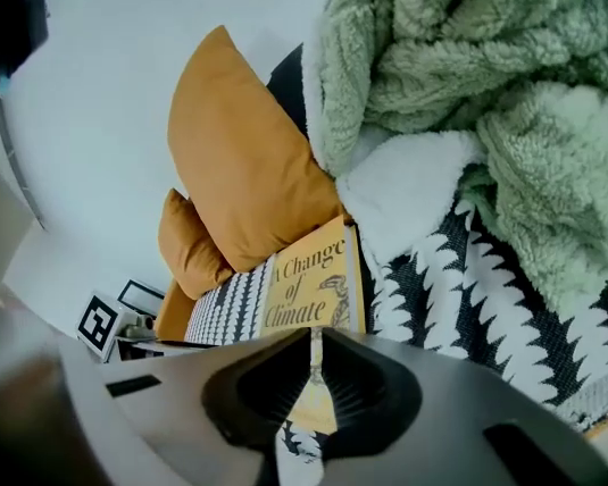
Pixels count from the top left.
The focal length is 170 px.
Prompt: Estimate the distance between the camera and the white cloth at (410, 191). Use cm.
Response: 13.6 cm

Prompt: how much behind the point at (354, 84) is the point at (399, 264)
Use cm.
Response: 5.0 cm

Prompt: How far does the camera sit from the book at (313, 281) (cm)?
Response: 20.4 cm

Prompt: Find the depth of the point at (407, 328). Use cm.
Response: 12.3 cm

Prompt: How much farther from the camera is the point at (347, 225) than the point at (414, 309) (cm)?
Response: 9.9 cm

Prompt: Please verify whether the lens is less than 10 cm from the point at (273, 197). Write 1 for yes and 0 for no.
Response: 0

Prompt: How far would I have to move to get from the book at (313, 281) to the white cloth at (410, 191) in a straight line (cm)?
Response: 14.5 cm

Prompt: What depth would a depth sensor at the camera report for the point at (280, 195) (cm)?
Response: 24.7 cm

